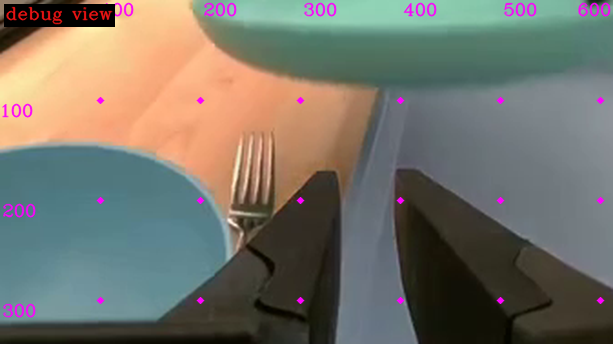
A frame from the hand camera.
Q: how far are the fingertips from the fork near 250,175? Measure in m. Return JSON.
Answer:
{"estimate_m": 0.273}
